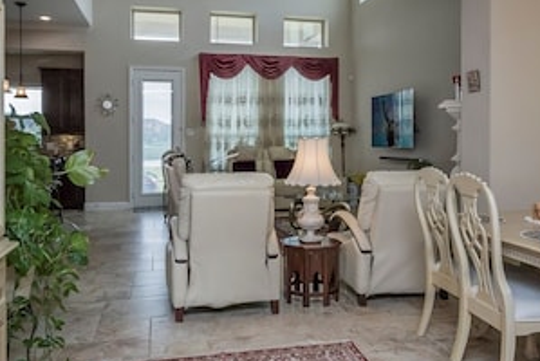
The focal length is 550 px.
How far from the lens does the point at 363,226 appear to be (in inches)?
160

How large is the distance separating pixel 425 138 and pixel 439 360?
4388 millimetres

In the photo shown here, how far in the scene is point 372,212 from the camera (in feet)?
13.1

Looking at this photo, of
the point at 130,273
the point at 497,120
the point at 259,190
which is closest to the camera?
the point at 259,190

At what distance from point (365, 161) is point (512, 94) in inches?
187

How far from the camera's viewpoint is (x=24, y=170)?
278 centimetres

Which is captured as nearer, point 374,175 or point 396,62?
point 374,175

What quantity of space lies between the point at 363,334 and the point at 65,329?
1.89 metres

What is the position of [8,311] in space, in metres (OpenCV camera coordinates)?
(-1.25, 0.62, 2.81)

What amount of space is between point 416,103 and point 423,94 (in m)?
0.18

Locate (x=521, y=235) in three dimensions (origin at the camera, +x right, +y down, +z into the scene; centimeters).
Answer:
(128, 28, 277)

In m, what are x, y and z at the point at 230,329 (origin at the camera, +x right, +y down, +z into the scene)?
(-0.24, 0.94, 3.64)

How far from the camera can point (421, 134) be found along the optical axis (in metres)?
7.13

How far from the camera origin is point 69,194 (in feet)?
29.6

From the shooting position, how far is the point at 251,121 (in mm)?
9336

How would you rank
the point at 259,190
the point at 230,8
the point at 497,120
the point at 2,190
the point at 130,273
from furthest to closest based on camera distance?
1. the point at 230,8
2. the point at 130,273
3. the point at 497,120
4. the point at 259,190
5. the point at 2,190

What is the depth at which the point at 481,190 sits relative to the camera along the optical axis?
8.26 ft

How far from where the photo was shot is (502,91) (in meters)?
4.26

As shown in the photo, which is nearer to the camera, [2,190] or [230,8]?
[2,190]

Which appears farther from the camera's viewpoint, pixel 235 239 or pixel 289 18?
pixel 289 18

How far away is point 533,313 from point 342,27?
7916 mm

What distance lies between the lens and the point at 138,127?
916 cm

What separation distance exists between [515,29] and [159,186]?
652 centimetres
